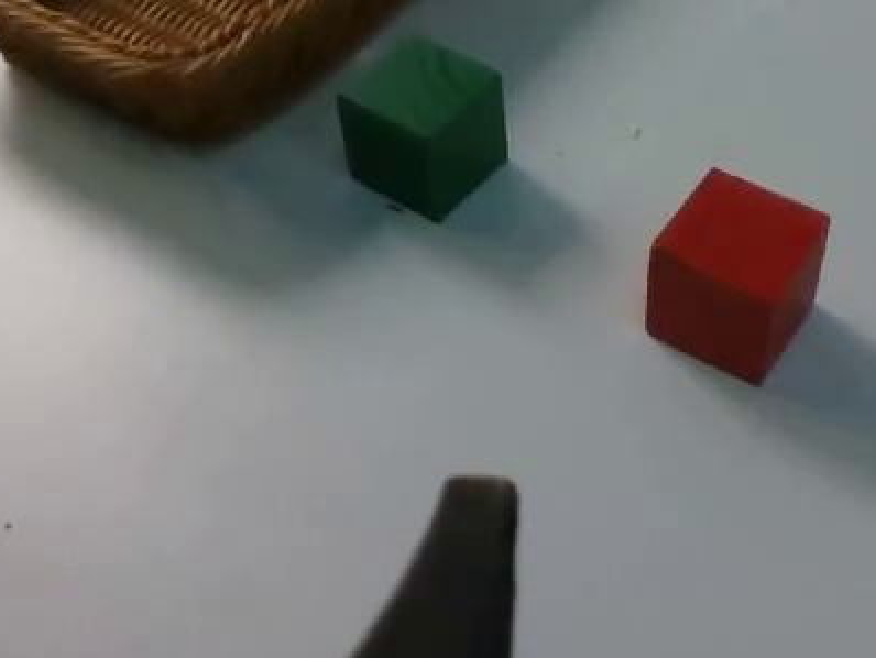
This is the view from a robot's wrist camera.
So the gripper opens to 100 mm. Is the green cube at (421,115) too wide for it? No.
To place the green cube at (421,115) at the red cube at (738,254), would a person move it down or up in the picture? down
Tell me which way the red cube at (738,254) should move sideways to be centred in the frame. left
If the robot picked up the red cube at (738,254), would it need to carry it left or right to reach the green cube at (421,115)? left
